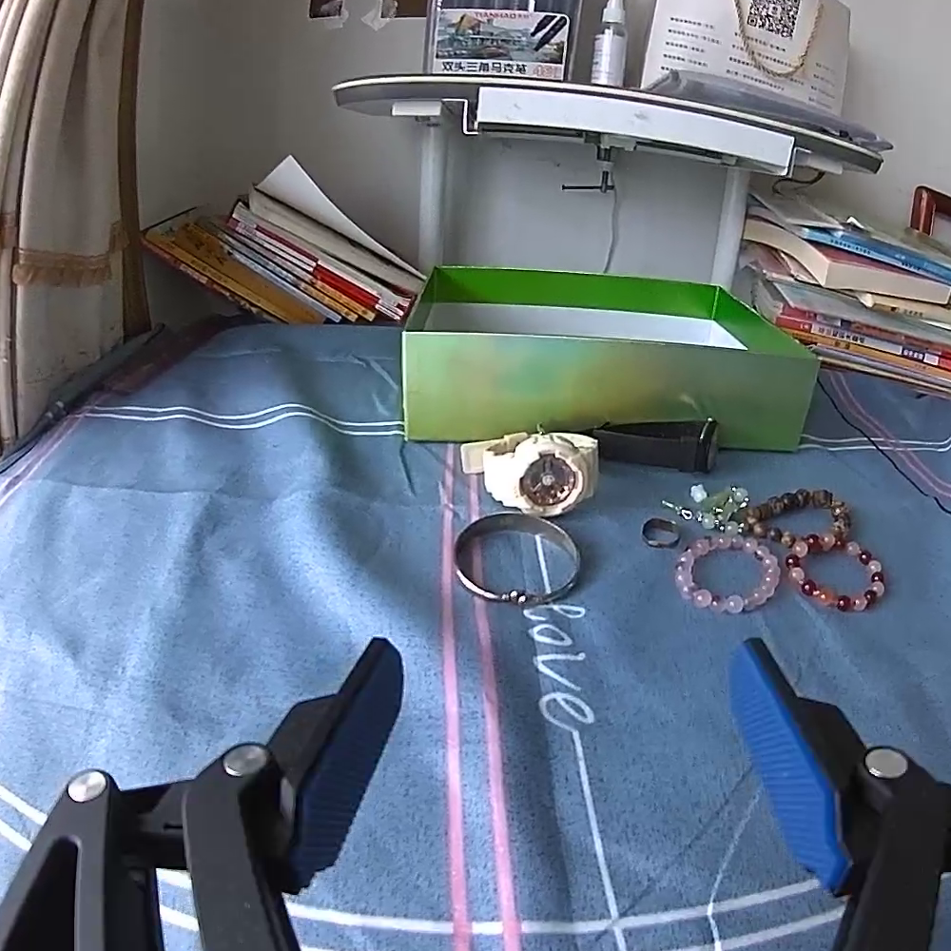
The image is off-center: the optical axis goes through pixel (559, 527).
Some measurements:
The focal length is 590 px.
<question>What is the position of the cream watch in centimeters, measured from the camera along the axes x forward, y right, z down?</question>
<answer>(29.4, -1.4, -1.1)</answer>
